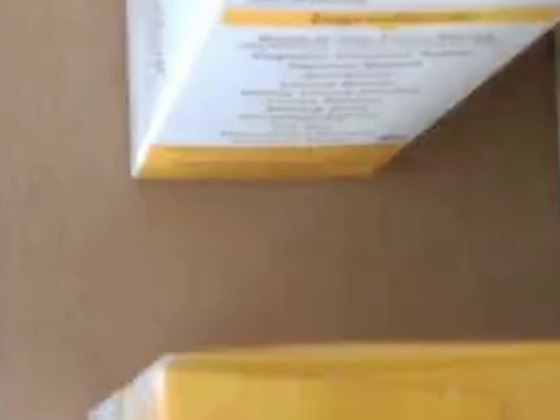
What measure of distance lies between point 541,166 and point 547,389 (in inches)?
6.09

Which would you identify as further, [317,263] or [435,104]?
[317,263]

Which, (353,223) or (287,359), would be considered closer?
(287,359)

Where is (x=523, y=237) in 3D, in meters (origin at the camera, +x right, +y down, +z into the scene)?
(0.052, 0.006, 0.268)

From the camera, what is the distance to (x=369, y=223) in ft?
0.858

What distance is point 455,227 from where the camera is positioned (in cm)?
26.5

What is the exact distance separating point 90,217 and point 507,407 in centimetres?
14.2

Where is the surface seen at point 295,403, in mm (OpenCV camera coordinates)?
(2, 19, 115)

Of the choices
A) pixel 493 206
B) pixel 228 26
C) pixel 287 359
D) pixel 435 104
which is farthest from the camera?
pixel 493 206

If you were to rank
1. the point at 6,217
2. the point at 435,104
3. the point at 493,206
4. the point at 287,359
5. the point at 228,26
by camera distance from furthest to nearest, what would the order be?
the point at 493,206 → the point at 6,217 → the point at 435,104 → the point at 228,26 → the point at 287,359

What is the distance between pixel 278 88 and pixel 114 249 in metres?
0.068

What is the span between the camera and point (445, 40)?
7.05 inches

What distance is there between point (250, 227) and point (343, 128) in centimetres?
4.2

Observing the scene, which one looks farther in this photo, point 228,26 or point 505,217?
point 505,217

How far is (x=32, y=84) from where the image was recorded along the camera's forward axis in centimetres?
25.1

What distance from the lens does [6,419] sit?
236 mm

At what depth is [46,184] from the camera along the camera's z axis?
248 mm

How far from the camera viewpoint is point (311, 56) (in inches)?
7.11

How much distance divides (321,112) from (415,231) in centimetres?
6.1

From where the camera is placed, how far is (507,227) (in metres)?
0.268

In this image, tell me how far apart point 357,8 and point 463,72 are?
0.036 meters

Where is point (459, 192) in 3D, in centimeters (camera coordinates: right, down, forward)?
(3.9, -0.4, 26.7)

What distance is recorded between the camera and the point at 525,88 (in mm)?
276
